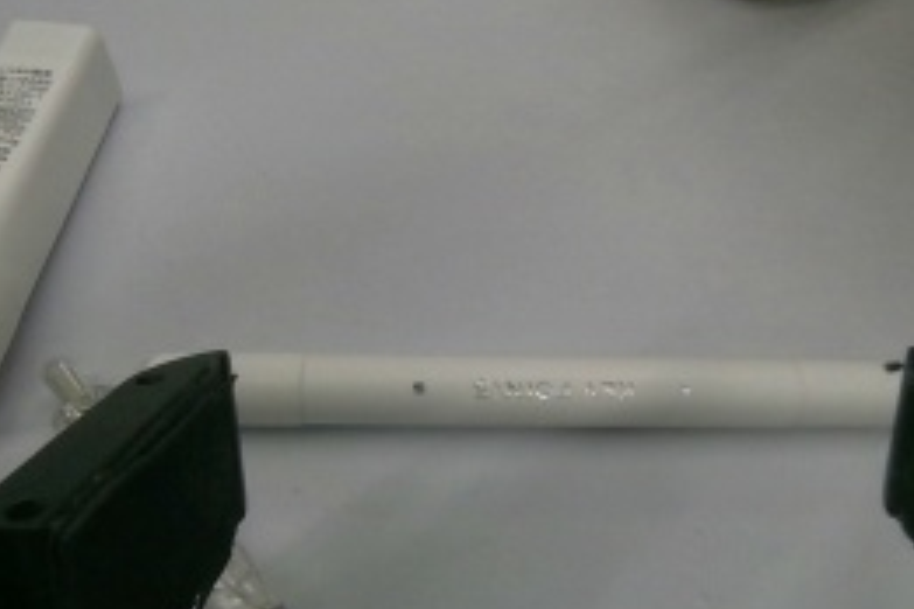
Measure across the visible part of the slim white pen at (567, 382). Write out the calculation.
Real size ≈ 1.2 cm
Edge pixels: (567, 358), (567, 425)
Size in pixels = 425 - 358 = 67 px
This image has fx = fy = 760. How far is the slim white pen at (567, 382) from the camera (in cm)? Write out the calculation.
Distance from the camera = focal length · real size / size in pixels = 760 · 1.2 / 67 = 13.6 cm
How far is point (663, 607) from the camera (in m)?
0.13
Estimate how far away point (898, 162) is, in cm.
19.3
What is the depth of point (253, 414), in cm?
13.5
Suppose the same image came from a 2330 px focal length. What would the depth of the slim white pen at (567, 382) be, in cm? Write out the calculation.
Distance from the camera = focal length · real size / size in pixels = 2330 · 1.2 / 67 = 41.7 cm
